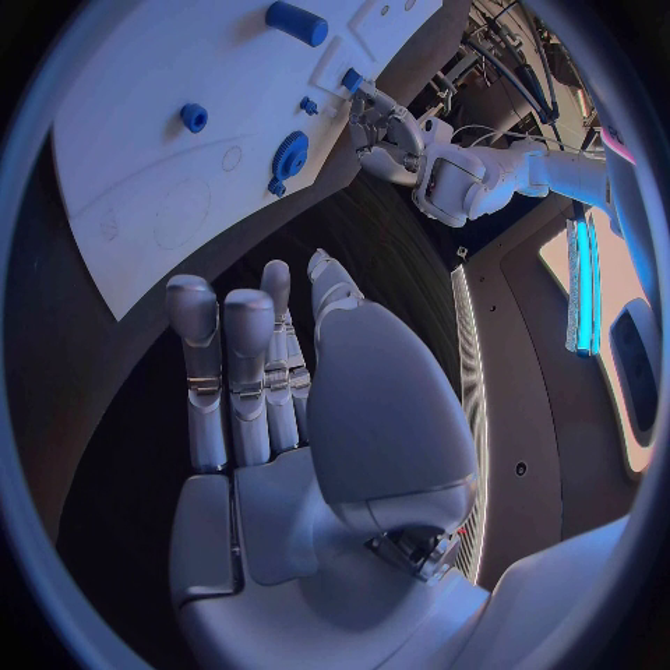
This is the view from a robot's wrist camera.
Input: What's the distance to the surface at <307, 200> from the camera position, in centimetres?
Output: 44.4 centimetres
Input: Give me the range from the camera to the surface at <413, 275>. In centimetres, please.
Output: 169.1 centimetres
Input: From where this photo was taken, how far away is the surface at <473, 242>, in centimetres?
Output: 257.0 centimetres
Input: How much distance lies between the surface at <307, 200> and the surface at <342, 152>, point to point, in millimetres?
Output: 133 millimetres
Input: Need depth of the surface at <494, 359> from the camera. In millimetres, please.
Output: 1479 millimetres
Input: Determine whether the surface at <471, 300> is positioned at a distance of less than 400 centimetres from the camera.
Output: Yes
